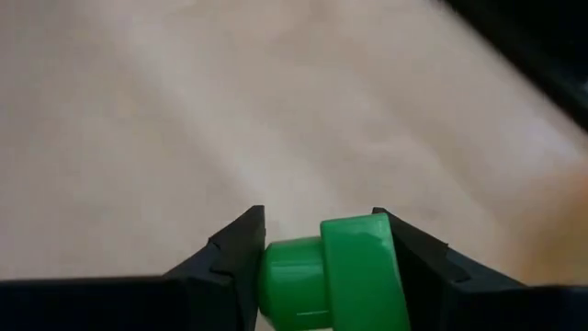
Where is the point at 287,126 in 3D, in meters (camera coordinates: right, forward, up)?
(-0.007, 0.239, 0.032)

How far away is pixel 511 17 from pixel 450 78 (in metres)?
0.11

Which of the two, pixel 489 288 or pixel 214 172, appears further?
pixel 214 172

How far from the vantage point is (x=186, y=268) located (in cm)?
6.1

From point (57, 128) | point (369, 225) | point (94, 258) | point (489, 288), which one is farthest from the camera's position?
point (57, 128)

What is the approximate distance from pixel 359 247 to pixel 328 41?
24.9 cm

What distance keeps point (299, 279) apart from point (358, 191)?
16.3cm

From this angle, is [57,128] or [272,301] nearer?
[272,301]

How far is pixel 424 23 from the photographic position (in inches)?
12.39

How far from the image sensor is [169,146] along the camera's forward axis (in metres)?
0.21

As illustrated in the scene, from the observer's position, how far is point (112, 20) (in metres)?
0.24

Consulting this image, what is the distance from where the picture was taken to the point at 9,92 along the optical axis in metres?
0.21

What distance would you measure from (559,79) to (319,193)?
0.928ft

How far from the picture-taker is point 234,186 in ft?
0.70

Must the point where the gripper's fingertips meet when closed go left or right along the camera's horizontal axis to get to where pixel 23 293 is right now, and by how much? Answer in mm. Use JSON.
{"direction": "left", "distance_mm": 42}

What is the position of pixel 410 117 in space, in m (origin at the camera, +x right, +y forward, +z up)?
(0.103, 0.266, 0.045)

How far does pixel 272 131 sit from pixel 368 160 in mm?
81

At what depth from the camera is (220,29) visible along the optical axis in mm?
261

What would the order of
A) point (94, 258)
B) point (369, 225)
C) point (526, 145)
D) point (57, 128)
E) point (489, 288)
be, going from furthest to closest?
point (526, 145)
point (57, 128)
point (94, 258)
point (369, 225)
point (489, 288)

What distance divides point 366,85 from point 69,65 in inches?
9.44

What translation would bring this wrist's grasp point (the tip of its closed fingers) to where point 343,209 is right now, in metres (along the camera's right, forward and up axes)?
(0.025, 0.113, -0.013)

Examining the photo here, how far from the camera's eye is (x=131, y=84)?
22.6 cm

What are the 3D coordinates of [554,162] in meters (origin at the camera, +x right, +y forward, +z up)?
(0.246, 0.279, 0.004)

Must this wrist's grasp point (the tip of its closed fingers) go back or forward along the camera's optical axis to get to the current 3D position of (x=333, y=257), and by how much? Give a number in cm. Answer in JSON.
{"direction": "back", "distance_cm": 3.7}

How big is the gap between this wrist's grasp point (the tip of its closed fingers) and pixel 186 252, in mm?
121

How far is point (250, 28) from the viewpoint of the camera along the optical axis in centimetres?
26.8

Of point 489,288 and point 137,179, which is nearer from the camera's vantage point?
point 489,288
